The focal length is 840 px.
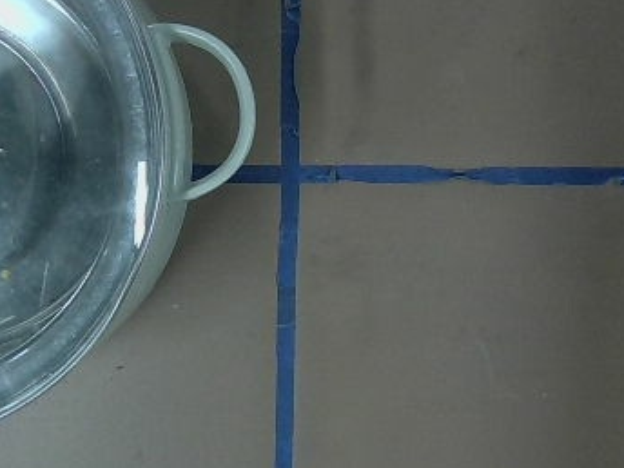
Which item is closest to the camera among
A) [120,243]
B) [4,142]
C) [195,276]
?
[120,243]

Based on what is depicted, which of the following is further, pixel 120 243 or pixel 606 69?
pixel 606 69

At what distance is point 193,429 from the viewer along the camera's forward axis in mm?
466

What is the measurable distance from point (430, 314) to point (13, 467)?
249 millimetres

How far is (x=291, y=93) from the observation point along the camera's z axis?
0.457 meters

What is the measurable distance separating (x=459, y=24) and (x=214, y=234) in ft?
0.564

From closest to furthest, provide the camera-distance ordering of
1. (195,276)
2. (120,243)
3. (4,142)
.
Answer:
(120,243)
(4,142)
(195,276)

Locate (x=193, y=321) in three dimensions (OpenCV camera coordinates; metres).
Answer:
(-0.066, 0.049, 0.462)

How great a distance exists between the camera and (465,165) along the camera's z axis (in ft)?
1.531

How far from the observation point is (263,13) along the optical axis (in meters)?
0.452

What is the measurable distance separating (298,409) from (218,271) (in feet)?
0.293

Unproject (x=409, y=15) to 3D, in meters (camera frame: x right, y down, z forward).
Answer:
(0.051, -0.116, 0.458)

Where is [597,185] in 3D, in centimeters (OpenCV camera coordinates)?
(15.3, -2.6, 47.3)

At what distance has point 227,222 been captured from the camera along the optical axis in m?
0.459

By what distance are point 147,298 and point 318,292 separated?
0.094 metres

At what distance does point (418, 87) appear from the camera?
1.514 ft

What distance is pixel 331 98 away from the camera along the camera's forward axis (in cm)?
45.8

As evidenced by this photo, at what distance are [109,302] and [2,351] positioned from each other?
6.1 centimetres

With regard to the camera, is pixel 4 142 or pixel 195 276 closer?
pixel 4 142

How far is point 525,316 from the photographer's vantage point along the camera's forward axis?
0.476 m

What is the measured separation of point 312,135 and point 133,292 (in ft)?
0.534

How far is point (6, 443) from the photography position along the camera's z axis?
45.9 centimetres

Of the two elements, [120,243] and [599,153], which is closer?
[120,243]
